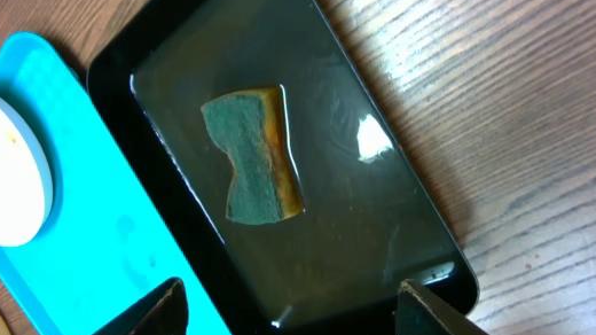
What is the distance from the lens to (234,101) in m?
0.251

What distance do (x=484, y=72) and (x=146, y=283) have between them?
0.350 meters

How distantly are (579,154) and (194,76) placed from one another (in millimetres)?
259

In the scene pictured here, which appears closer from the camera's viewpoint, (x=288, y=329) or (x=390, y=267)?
(x=390, y=267)

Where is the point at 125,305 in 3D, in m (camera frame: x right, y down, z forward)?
(-0.185, 0.148, 0.394)

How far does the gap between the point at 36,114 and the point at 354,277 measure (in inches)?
13.69

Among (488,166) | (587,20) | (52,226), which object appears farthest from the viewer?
(52,226)

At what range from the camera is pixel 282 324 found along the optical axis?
31.7 centimetres

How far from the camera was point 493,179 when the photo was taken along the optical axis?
0.756ft

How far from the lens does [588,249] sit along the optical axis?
22.1 cm

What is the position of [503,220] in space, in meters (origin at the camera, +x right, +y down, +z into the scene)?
(0.129, 0.033, 0.235)

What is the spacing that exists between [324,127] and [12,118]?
0.304 meters

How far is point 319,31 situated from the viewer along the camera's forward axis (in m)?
0.244

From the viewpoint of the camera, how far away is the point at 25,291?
0.454 meters

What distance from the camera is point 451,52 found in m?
0.221

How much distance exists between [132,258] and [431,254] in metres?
0.284

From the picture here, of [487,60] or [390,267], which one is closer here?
[487,60]

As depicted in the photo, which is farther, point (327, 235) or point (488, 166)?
point (327, 235)

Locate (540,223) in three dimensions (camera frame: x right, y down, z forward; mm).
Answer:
(147, 34, 227)

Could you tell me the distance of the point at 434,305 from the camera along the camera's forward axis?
0.253 feet

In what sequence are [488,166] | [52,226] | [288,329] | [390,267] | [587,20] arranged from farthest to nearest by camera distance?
[52,226] → [288,329] → [390,267] → [488,166] → [587,20]

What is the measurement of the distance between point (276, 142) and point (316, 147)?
2.9 centimetres

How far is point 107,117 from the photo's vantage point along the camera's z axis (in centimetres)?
28.7
